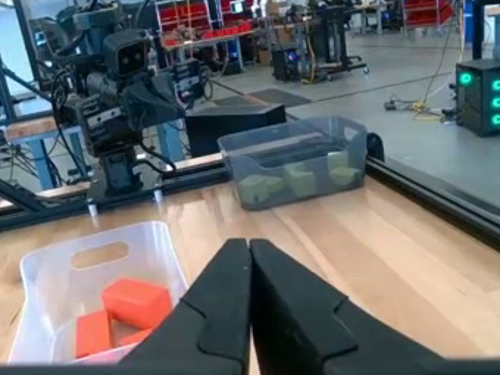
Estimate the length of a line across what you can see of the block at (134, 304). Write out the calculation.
Physical size ≈ 4.2 cm
Edge pixels: (129, 324), (142, 280)
Size in pixels = sqrt((142 - 129)^2 + (324 - 280)^2) = 46 px
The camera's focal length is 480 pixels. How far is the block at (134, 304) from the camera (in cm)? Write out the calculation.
Distance = focal length * physical size / size in pixels = 480 * 4.2 / 46 = 43.8 cm
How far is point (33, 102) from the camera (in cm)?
222.8
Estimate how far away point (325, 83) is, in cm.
506.1
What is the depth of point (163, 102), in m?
0.610
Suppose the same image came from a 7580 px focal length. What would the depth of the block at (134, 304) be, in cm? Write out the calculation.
Distance = focal length * physical size / size in pixels = 7580 * 4.2 / 46 = 692.1 cm
